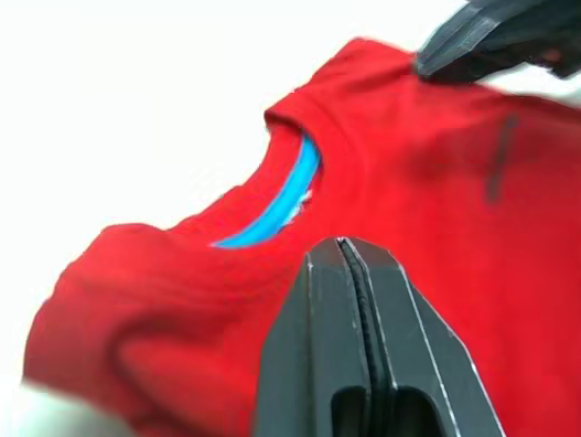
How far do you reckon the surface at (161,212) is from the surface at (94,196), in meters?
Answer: 0.037 meters
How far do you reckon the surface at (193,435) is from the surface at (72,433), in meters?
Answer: 0.037 meters
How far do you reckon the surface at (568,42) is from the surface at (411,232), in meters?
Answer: 0.096 meters
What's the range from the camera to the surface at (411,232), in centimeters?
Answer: 16.5 centimeters
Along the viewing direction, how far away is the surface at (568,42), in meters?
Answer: 0.166 meters
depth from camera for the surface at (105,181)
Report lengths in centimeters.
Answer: 21.2 centimeters
